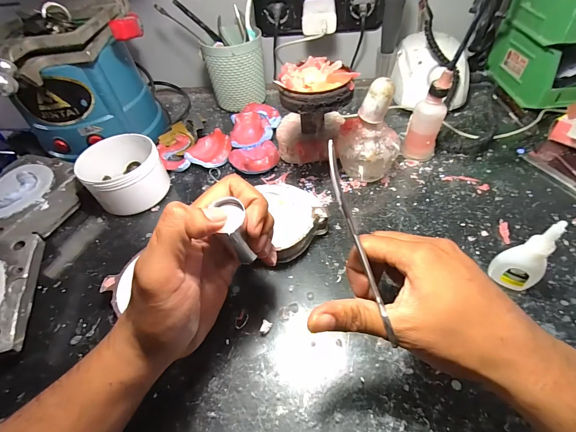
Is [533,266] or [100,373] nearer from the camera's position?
[100,373]

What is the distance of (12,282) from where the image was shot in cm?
27.3

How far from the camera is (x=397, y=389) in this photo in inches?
9.18

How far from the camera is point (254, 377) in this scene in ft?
0.81

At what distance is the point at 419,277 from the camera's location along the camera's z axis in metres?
0.19

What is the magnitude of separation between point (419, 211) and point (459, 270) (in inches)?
6.81

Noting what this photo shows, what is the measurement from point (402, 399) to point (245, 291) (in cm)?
16.3

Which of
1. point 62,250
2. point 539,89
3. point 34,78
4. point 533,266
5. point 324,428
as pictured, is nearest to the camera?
point 324,428

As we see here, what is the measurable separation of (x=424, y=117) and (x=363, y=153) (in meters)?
0.10

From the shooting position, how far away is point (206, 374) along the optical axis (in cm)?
24.9

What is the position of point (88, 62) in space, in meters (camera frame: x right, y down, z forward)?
(-0.230, -0.177, 0.341)

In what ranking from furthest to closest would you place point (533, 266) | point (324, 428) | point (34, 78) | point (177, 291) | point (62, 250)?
point (62, 250) → point (34, 78) → point (533, 266) → point (324, 428) → point (177, 291)

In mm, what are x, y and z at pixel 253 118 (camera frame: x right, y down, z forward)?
(-53, -151, 457)

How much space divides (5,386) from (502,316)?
0.39 m

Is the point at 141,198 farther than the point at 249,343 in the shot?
Yes

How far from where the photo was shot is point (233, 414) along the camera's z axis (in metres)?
0.23

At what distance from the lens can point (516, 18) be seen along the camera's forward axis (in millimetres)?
474

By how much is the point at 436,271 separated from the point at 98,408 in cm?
21.9

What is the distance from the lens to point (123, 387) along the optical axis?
178 millimetres

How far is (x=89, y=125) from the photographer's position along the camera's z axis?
383 millimetres

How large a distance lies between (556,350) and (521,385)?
0.03 metres

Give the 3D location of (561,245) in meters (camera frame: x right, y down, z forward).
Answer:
(0.287, 0.031, 0.311)
